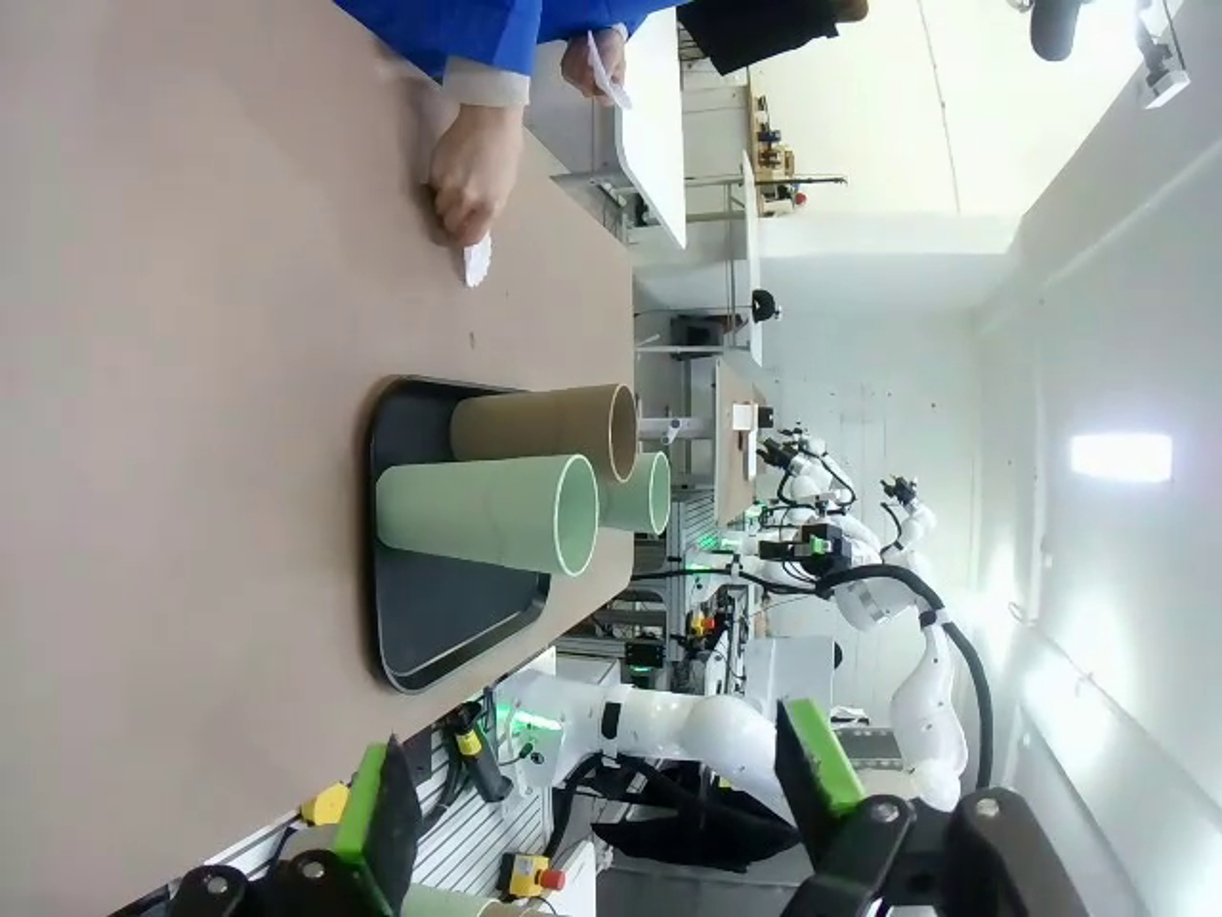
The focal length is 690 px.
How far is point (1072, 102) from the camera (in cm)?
314.2
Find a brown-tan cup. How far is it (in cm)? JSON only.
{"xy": [587, 421], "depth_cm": 55.2}
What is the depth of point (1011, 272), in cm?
376.3
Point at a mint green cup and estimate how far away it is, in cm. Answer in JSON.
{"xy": [634, 505], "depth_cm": 62.7}
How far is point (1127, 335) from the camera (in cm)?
250.7
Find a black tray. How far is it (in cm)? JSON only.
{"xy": [440, 610], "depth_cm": 60.4}
